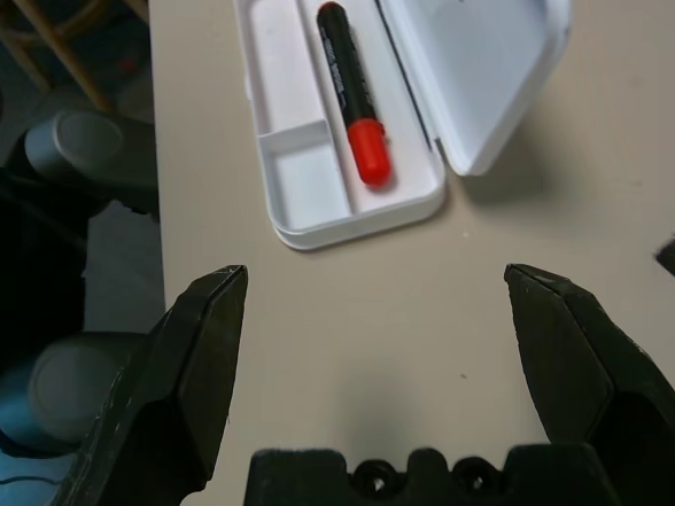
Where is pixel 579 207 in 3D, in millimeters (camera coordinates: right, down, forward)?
(110, -21, 204)

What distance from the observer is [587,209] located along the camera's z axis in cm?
20.3

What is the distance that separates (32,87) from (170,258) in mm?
1532

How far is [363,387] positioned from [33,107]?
1.57 m

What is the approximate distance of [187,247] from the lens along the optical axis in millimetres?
229

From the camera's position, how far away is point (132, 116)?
1.26 metres

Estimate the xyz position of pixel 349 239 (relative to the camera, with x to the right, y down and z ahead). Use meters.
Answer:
(0.006, -0.007, 0.216)

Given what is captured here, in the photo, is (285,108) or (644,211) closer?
(644,211)

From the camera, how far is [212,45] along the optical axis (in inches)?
11.26

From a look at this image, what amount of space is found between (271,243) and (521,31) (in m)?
0.14

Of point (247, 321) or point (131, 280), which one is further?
point (131, 280)

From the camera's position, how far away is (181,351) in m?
0.08

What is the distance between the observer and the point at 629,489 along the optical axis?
75 mm

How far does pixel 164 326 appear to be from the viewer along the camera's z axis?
0.09m

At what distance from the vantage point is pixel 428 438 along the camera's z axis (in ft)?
0.57

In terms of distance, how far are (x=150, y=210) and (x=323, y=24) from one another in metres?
0.32

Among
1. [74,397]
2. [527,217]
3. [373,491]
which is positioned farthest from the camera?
[74,397]

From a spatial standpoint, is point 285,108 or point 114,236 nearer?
point 285,108

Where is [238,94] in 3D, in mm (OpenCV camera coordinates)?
(-58, -93, 266)

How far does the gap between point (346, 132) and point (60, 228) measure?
0.32 meters

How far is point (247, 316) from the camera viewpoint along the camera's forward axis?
20.9 centimetres

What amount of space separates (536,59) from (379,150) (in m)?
0.09

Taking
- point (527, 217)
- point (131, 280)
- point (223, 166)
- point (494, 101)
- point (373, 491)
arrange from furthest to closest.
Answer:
point (131, 280), point (223, 166), point (527, 217), point (494, 101), point (373, 491)
